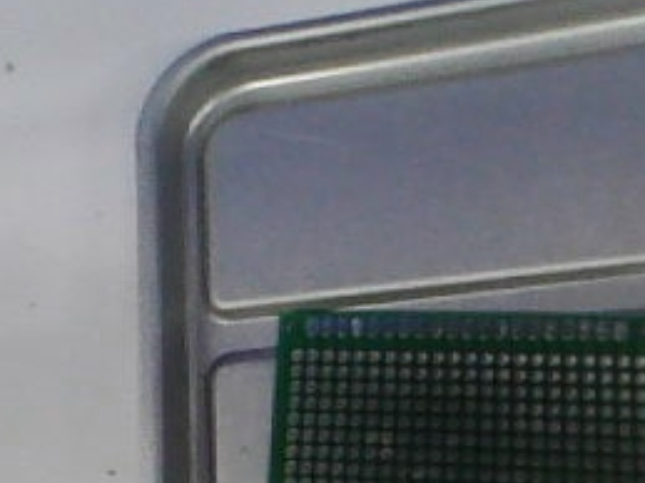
- how far the spot at (183,237) from the tray at (178,399)
- around 28 mm
- how far the spot at (529,399) from the spot at (484,138)
- around 45 mm
- how far the spot at (215,11) from the spot at (68,215)
- around 47 mm
